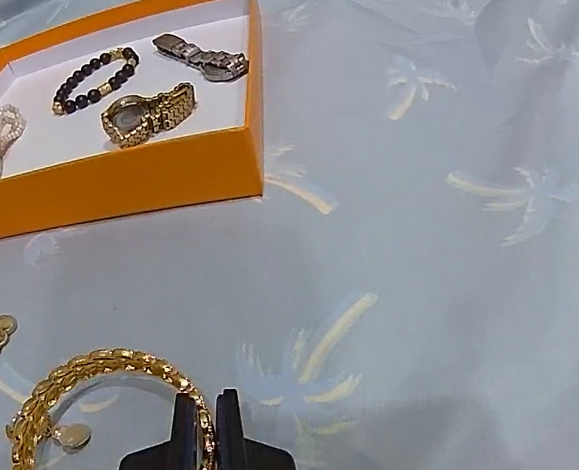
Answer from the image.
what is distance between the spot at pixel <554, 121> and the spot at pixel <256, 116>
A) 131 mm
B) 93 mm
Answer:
A) 131 mm
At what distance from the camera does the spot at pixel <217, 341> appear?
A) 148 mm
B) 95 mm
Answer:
A) 148 mm
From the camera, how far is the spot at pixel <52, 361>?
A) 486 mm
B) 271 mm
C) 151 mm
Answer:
C) 151 mm
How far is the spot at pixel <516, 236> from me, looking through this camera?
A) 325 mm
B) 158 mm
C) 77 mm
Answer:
B) 158 mm
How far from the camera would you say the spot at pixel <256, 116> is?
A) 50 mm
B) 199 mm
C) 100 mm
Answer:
B) 199 mm
